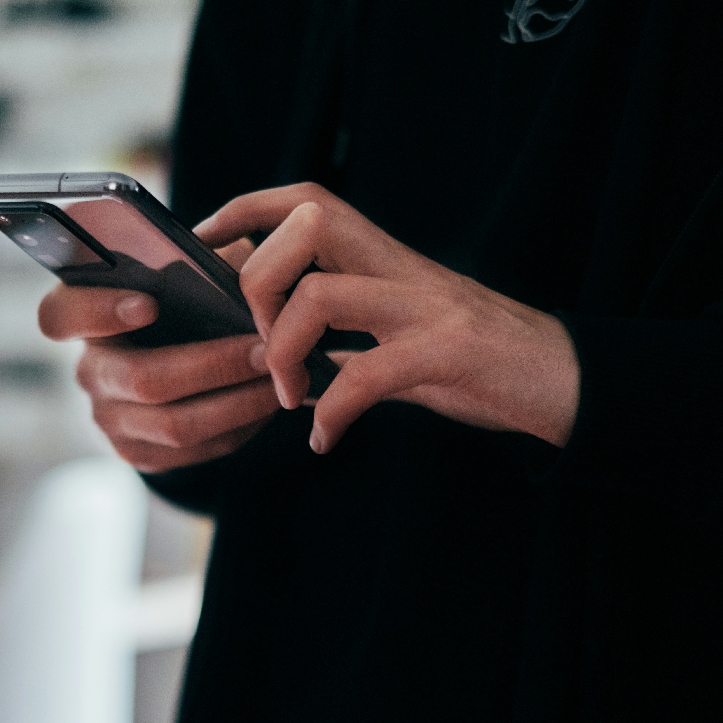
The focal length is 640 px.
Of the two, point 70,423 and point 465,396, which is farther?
point 70,423

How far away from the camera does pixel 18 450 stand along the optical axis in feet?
8.90

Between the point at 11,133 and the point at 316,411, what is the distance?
2.78 meters

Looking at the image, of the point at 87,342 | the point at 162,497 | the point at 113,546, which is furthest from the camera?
the point at 113,546

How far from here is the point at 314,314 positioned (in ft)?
1.10

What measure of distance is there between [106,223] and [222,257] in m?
0.13

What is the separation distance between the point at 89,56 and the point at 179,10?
1.31 feet

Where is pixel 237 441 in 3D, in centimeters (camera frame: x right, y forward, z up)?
(-10, 54, -7)

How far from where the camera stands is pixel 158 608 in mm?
1412

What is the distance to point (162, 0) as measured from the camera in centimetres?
254

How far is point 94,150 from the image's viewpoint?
2577mm

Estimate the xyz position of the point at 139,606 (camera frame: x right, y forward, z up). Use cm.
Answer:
(-48, 137, -53)

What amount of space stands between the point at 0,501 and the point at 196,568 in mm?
1141

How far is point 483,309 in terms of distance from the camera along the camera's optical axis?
337 mm

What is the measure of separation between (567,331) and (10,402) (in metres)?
2.83

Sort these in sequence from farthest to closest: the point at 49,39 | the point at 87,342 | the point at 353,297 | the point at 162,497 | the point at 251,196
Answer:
the point at 49,39 > the point at 162,497 > the point at 87,342 > the point at 251,196 > the point at 353,297

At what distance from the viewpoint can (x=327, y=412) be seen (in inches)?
13.6

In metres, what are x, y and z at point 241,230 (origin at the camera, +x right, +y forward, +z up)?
(-0.08, 0.43, 0.09)

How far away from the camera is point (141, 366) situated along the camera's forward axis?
452mm

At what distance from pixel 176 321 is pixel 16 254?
261cm

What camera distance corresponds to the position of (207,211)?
72 cm

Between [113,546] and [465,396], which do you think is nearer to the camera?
[465,396]

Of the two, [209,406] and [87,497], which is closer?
[209,406]
